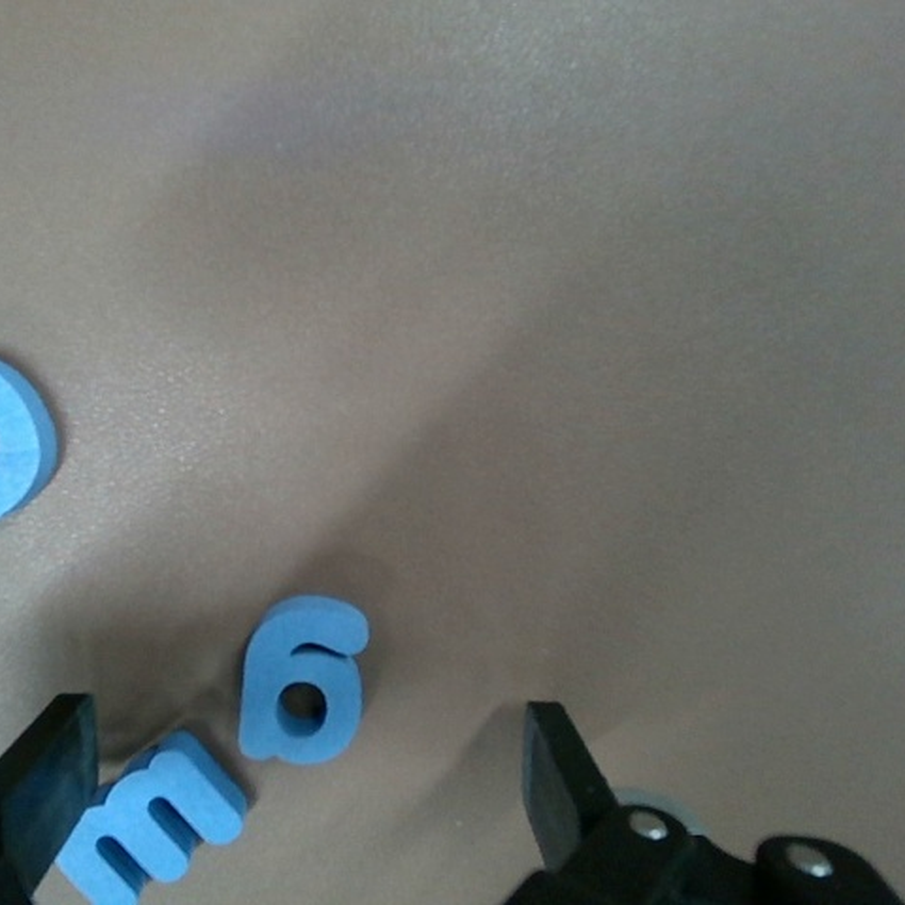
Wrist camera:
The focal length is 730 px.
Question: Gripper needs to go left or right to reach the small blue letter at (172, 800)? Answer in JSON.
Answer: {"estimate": "left"}

